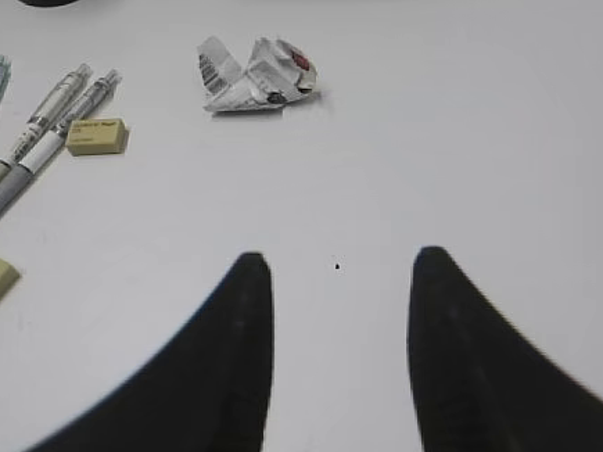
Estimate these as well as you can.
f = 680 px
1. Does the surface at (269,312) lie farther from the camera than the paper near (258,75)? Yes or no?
No
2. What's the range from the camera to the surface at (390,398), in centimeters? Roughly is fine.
Depth: 33 cm.
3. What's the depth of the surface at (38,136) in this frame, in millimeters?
The camera is 445 mm from the surface at (38,136).
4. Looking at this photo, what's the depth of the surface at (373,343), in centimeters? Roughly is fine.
That's 35 cm.
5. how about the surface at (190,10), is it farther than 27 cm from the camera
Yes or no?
Yes
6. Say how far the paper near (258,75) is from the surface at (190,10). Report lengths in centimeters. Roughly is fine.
About 10 cm.
